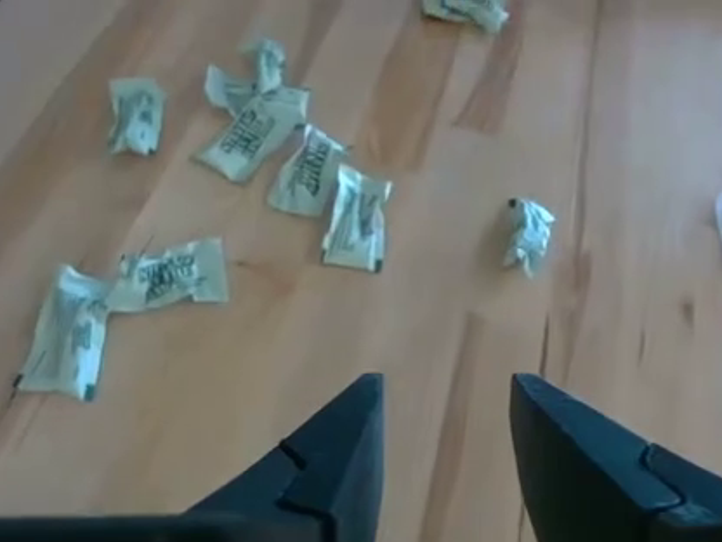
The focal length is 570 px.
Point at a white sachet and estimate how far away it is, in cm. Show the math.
Location: (302, 186)
Edges: (285, 162), (333, 186)
Size in the image = sqrt((333 - 285)^2 + (186 - 162)^2) = 54 px
Real size ≈ 3.0 cm
Distance = focal length * real size / size in the image = 570 * 3.0 / 54 = 31.7 cm
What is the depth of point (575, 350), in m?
0.300
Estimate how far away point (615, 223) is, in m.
0.346
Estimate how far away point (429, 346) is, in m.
0.285
